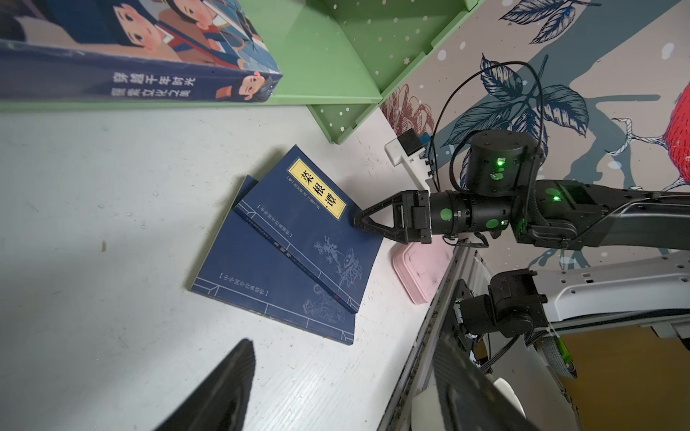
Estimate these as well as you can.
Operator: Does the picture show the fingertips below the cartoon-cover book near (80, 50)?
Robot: yes
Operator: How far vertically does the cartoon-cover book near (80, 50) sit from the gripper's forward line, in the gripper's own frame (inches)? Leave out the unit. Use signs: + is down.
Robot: -3.8
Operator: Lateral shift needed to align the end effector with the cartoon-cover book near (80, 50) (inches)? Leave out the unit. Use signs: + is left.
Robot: 3.8
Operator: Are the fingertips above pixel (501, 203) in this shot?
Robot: no
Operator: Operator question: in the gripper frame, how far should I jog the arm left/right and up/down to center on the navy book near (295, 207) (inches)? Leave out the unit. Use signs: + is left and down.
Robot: [2.2, 1.8]
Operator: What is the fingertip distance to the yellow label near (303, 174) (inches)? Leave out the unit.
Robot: 10.5
